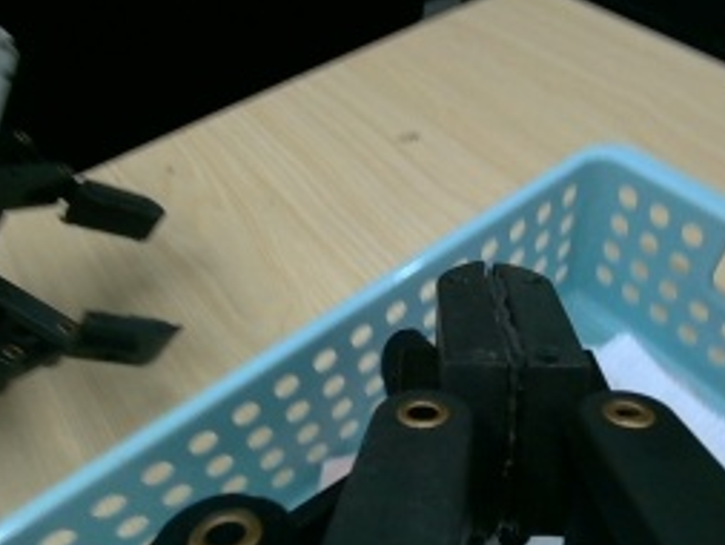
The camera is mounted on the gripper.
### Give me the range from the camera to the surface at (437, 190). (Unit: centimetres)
Its depth is about 36.5 cm.

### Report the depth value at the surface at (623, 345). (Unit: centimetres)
Looks like 23.9 cm.

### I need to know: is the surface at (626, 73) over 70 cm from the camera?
No

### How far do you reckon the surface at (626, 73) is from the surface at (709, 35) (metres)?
I'd say 1.232 m.

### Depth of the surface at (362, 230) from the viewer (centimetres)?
Somewhere near 35.0 cm.

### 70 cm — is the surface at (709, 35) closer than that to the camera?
No

